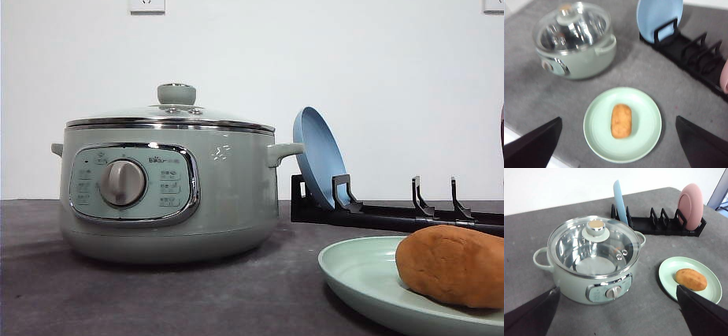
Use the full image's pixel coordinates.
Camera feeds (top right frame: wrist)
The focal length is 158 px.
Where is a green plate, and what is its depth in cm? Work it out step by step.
Pixel: (606, 140)
Edges: (583, 125), (661, 125)
Span in the image = 661 - 583 = 78 px
True span: about 20.0 cm
Distance = focal length * true span / span in the image = 158 * 20.0 / 78 = 40.5 cm
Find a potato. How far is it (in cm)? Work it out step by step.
Pixel: (621, 121)
Edges: (621, 103), (621, 138)
Span in the image = 138 - 103 = 35 px
True span: about 8.5 cm
Distance = focal length * true span / span in the image = 158 * 8.5 / 35 = 38.4 cm
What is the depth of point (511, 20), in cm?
80.4
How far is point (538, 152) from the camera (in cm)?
8.6
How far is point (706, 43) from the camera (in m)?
0.564
